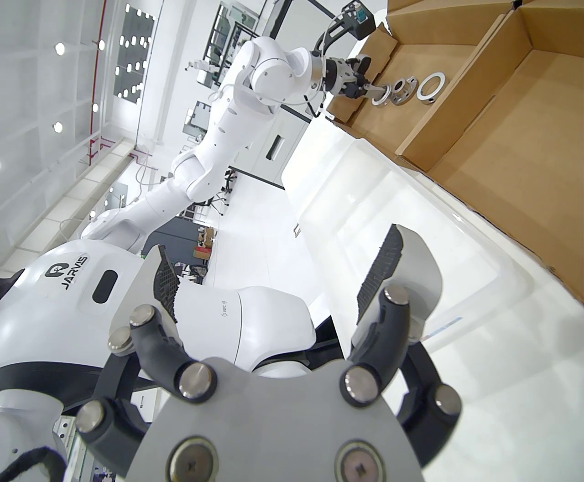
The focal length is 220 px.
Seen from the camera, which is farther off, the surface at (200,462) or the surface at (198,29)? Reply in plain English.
Of the surface at (200,462) and the surface at (198,29), the one farther from the camera is the surface at (198,29).
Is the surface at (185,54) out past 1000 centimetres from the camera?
No.
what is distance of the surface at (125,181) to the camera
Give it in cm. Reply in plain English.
Measured from the camera, the surface at (125,181) is 566.1 centimetres away.
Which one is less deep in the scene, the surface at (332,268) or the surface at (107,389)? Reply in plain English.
Comparing the surface at (332,268) and the surface at (107,389), the smaller distance from the camera belongs to the surface at (107,389).
